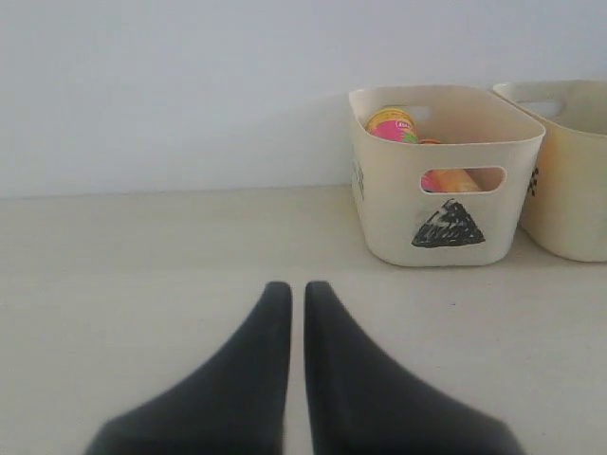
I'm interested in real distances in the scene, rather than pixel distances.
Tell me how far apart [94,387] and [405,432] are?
377 mm

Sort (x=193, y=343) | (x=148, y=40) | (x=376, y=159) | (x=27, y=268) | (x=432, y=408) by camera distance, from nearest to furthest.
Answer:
(x=432, y=408), (x=193, y=343), (x=376, y=159), (x=27, y=268), (x=148, y=40)

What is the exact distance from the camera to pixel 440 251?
0.48 metres

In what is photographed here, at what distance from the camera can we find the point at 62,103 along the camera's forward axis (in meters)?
0.61

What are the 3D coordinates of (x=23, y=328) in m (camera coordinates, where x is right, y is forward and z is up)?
(-0.253, 0.429, -0.111)

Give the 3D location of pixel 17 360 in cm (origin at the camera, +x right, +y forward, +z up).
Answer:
(-23.7, 39.4, -12.9)

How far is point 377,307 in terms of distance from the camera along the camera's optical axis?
0.45 metres

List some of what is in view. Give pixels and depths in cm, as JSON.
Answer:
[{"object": "triangle bin", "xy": [446, 223], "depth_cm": 45.9}]

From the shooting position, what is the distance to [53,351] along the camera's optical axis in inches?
15.85

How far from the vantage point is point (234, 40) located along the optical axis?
58.8 cm

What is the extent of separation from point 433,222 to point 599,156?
16.0cm

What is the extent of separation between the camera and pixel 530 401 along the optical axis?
0.35 m

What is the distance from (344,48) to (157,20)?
9.17 inches

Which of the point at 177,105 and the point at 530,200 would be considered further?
the point at 177,105

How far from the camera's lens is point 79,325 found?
0.43m

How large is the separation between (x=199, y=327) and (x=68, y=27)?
404mm

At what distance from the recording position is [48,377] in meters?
0.38

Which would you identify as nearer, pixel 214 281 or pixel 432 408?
pixel 432 408
